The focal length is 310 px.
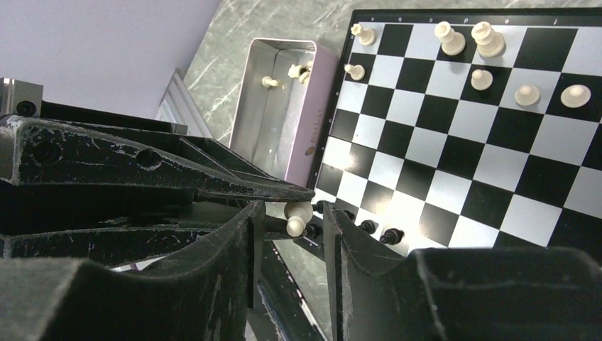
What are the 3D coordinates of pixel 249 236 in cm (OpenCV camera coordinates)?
(-1.9, 2.2, 10.2)

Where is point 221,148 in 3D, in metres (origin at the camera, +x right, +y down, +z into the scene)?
(-0.052, -0.012, 0.189)

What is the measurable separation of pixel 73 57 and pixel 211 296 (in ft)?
1.987

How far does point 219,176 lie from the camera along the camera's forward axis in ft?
0.465

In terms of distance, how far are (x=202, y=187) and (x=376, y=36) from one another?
0.265 metres

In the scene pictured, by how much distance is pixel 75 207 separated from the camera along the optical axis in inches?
4.97

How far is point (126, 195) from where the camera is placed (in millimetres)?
143

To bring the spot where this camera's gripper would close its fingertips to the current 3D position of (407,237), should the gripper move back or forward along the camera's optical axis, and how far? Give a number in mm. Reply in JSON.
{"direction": "forward", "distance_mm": 148}

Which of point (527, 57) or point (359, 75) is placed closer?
point (527, 57)

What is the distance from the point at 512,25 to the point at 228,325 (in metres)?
0.296

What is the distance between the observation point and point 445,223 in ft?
0.903

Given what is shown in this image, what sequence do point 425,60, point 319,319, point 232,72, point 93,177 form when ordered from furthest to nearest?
point 232,72, point 319,319, point 425,60, point 93,177

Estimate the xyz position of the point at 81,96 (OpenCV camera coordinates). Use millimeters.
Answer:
(-409, -132, 553)

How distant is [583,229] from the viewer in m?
0.217

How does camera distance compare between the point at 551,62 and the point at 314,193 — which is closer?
the point at 314,193

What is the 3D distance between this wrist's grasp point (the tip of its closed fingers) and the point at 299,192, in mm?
12

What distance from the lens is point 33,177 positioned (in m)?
0.102

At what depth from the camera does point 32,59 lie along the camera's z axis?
0.471 metres

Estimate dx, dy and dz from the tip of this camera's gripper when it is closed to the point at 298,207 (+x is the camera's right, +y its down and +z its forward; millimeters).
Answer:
(2, 1, 11)

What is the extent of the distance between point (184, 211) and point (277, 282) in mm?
299

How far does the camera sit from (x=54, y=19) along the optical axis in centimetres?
44.9

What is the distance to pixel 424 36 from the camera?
291 mm

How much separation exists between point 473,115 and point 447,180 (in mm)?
60

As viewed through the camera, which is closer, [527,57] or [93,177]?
[93,177]

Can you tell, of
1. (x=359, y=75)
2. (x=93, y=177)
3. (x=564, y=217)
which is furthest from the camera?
(x=359, y=75)

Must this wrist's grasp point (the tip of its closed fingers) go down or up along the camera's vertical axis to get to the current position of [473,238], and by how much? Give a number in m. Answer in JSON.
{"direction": "down", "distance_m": 0.040}
